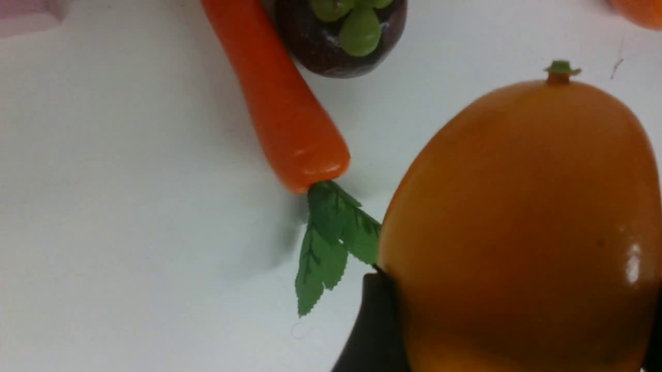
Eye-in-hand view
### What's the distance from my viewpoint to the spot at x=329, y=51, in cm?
I'd say 21.5 cm.

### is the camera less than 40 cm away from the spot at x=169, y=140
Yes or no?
Yes.

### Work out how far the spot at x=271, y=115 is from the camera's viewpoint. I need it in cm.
Roughly 22.2 cm.

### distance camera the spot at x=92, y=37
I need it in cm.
Maybe 22.5 cm.

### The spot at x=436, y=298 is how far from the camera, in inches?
Looks like 3.8 in.

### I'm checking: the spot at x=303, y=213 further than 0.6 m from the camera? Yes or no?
No.

